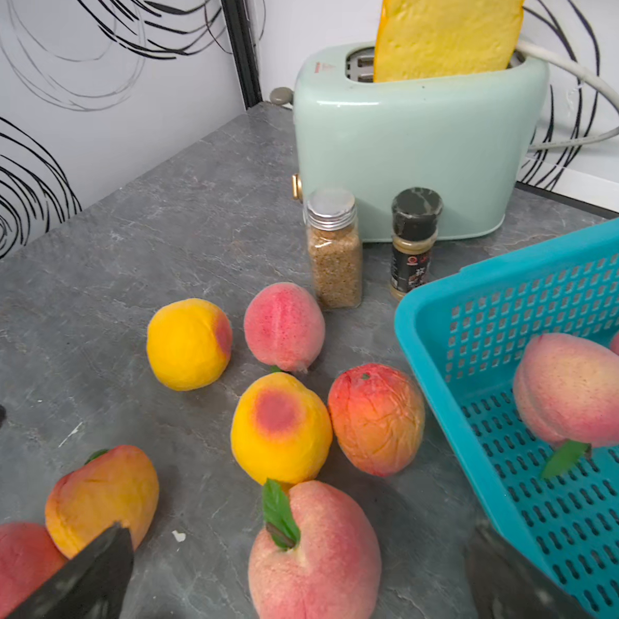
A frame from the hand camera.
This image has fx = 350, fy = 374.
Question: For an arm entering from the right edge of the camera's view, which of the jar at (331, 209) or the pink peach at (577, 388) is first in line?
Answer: the pink peach

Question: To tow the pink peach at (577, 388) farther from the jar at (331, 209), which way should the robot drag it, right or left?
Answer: right

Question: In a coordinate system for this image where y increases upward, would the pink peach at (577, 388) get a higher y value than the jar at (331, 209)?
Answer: no

